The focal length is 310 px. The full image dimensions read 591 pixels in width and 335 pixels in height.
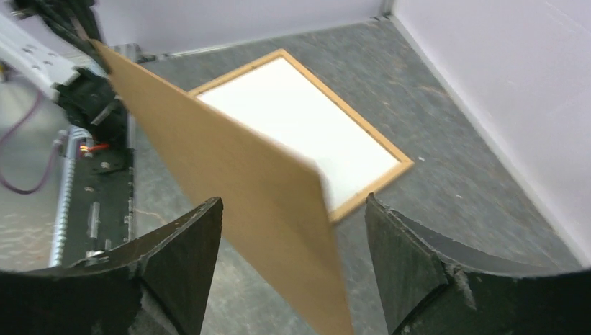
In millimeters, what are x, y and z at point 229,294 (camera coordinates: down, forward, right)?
(196, 479, -102)

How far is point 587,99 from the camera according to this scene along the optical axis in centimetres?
46.8

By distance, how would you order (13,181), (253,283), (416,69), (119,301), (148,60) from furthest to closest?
1. (148,60)
2. (416,69)
3. (13,181)
4. (253,283)
5. (119,301)

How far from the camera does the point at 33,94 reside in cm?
72.1

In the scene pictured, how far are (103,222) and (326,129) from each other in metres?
0.45

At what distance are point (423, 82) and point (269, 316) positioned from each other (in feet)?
2.00

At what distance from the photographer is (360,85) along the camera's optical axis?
0.73 m

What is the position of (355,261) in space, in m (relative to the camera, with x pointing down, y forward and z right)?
(0.152, 0.505, 0.098)

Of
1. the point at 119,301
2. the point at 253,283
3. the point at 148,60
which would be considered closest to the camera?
the point at 119,301

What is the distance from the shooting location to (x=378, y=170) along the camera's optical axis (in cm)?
59.9

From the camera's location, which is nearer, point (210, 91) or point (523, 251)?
point (523, 251)

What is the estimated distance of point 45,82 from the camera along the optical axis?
50.4 centimetres

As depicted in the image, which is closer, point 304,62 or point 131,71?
point 131,71

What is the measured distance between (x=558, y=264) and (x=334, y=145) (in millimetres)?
424

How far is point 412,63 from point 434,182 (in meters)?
0.34

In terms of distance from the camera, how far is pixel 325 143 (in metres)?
0.64

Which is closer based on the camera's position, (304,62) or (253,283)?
(253,283)

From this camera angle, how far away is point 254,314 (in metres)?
0.46

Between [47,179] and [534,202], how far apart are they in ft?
2.99

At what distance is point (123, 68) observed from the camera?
31.5cm

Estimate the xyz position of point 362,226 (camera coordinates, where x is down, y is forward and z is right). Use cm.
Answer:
(10.2, 53.8, 11.6)

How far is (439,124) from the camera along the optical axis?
0.66 metres

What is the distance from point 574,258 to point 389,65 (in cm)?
53.1
